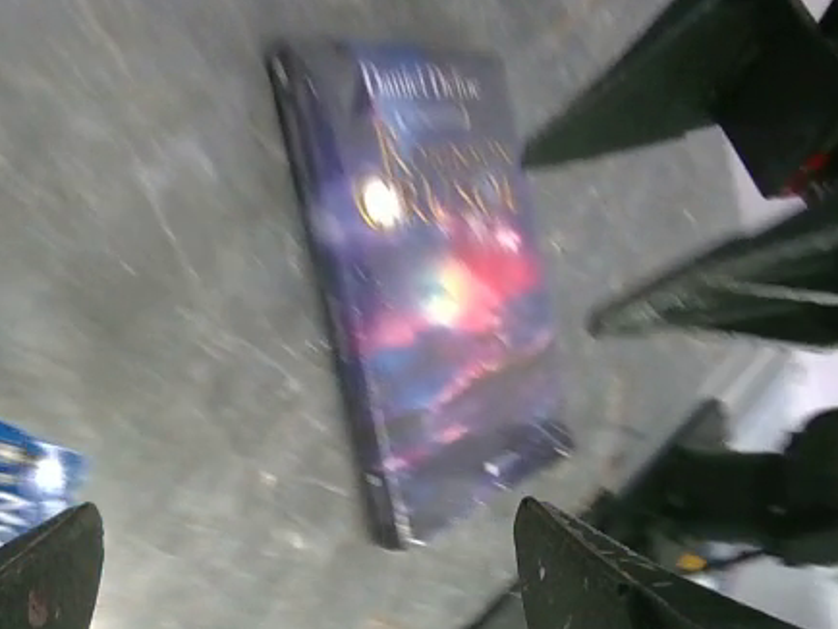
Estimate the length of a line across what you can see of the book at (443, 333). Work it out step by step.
True size ≈ 21.1 cm
Edges: (380, 45), (481, 503)
Size in the image = √((481 − 380)² + (503 − 45)²) = 469 px
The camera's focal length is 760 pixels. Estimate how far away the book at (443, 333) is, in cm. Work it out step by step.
Depth = focal length × true size ÷ size in the image = 760 × 21.1 ÷ 469 = 34.2 cm
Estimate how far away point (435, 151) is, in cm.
34.6
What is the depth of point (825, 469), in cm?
43.1
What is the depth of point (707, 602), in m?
0.094
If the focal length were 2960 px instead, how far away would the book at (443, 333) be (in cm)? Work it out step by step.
Depth = focal length × true size ÷ size in the image = 2960 × 21.1 ÷ 469 = 133.2 cm
